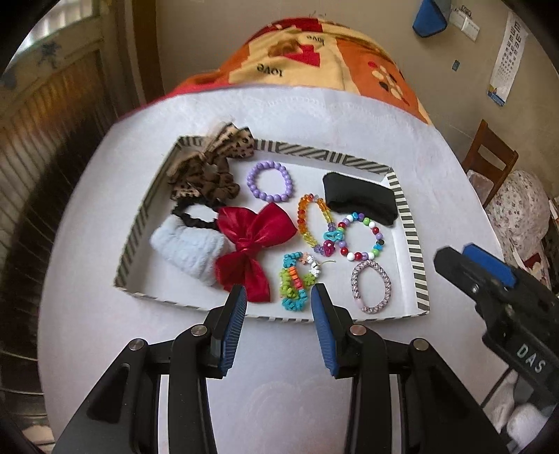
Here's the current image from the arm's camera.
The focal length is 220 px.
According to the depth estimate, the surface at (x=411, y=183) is 340 millimeters from the camera.
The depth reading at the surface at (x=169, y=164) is 252 millimeters.
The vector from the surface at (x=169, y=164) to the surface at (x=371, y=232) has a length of 287 millimeters.
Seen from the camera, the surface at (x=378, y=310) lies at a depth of 211 millimeters.
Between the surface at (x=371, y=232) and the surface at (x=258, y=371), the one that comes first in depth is the surface at (x=258, y=371).
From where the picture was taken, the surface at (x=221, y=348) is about 70 millimeters away.
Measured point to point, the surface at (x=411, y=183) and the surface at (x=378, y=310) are 259 millimeters apart.
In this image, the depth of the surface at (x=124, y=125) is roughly 301 millimeters.
